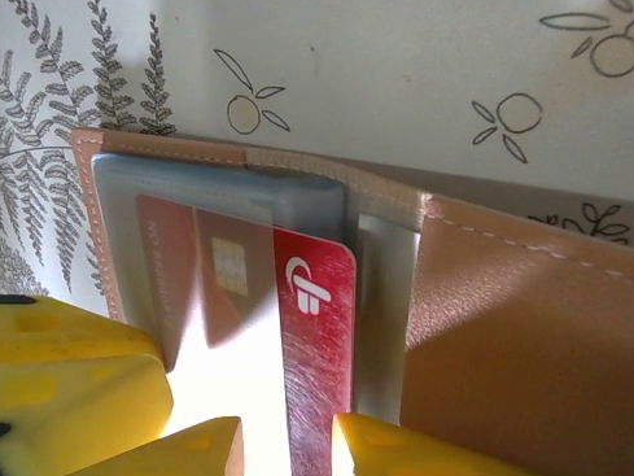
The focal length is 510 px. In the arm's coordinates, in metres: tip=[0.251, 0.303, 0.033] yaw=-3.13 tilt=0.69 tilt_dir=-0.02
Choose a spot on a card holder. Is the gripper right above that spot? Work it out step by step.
Card holder: at (536, 340)
Going straight down, the gripper lands at: (319, 409)
Error right in the picture ≈ 0.035 m
Error up in the picture ≈ 0.031 m
Picture right, in the arm's axes = (cos(yaw), sin(yaw)) = (cos(-3.13), sin(-3.13)) = (-1.000, -0.012)
Picture up, in the arm's axes = (-sin(yaw), cos(yaw)) = (0.012, -1.000)
Move = error right × picture right + error up × picture up = 0.035 × (-1.000, -0.012) + 0.031 × (0.012, -1.000) = (-0.035, -0.031) m
Target = tip + move = (0.251, 0.303) + (-0.035, -0.031) = (0.216, 0.272) m
Length of the move = √((-0.035)² + (-0.031)²) = 0.047 m
Lined up (within 0.02 m)? 0.047 ≥ 0.02, so no
